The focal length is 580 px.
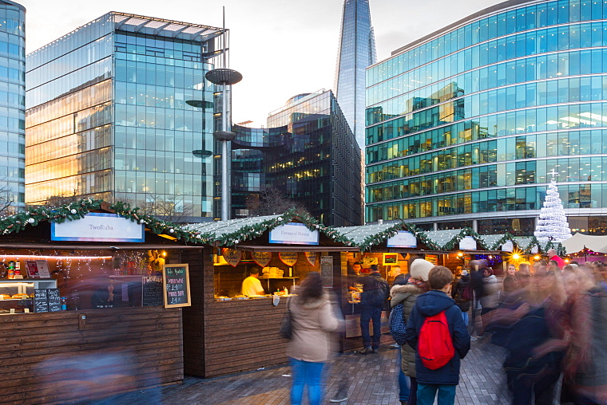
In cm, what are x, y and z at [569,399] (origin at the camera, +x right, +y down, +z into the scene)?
(227, 168, 500)

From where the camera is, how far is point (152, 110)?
57.8 m

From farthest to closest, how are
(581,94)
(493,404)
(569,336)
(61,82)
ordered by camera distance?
(61,82) → (581,94) → (493,404) → (569,336)

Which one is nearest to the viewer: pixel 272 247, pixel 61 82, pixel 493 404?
pixel 493 404

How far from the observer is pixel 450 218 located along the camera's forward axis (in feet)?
201

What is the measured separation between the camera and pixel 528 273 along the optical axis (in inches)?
512

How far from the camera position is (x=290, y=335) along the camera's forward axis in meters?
6.15

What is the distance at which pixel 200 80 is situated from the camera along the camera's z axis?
196ft

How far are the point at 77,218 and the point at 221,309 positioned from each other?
2.78 m

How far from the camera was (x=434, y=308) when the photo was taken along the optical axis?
180 inches

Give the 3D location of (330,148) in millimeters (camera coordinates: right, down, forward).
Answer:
(3375, -6804, 72949)

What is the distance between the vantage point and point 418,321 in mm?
4755

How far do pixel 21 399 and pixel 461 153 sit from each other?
189 ft

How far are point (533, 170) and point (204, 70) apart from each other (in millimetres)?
34549

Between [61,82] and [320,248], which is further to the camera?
[61,82]

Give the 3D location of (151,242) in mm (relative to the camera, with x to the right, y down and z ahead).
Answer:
(-2260, 596, 8685)

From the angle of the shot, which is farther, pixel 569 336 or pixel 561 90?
pixel 561 90

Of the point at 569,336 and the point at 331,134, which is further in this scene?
the point at 331,134

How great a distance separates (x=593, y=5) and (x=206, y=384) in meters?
57.1

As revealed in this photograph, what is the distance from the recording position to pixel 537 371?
5.02 metres

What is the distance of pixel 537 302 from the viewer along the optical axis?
5.13m

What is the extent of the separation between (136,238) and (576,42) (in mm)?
55702

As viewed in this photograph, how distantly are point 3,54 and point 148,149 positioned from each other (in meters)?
19.8
